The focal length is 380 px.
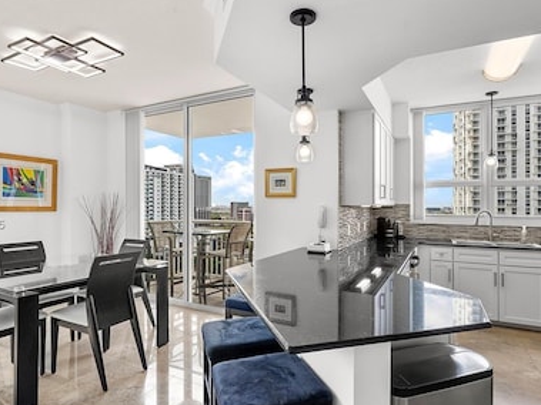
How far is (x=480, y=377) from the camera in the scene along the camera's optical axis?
130 cm

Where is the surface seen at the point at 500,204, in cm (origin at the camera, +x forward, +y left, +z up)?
(448, -278, -4)

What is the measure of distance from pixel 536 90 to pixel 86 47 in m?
4.47

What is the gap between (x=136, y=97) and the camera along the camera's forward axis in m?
4.82

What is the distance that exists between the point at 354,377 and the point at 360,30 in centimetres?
162

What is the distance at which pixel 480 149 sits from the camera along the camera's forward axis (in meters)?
4.59

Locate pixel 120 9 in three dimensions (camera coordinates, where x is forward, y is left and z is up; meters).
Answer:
(2.70, 1.02, 1.32)

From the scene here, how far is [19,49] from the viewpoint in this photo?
3228 mm

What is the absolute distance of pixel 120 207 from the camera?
17.6 feet

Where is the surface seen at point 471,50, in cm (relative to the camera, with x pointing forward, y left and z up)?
(307, -162, 121)

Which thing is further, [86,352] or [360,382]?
[86,352]

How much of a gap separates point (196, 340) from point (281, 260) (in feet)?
5.06

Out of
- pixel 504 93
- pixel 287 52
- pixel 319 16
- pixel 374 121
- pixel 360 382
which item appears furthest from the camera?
pixel 504 93

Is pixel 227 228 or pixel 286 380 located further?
pixel 227 228

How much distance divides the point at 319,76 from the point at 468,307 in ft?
5.83

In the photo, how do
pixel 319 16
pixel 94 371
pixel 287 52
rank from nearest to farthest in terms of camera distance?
1. pixel 319 16
2. pixel 287 52
3. pixel 94 371

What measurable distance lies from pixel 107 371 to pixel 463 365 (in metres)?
2.60

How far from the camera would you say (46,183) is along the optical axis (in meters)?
4.97

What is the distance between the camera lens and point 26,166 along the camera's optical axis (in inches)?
187

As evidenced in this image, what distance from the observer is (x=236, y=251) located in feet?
14.7

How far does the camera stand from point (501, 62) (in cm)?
319

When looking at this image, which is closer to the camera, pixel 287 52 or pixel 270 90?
pixel 287 52

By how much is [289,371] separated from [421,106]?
424 cm
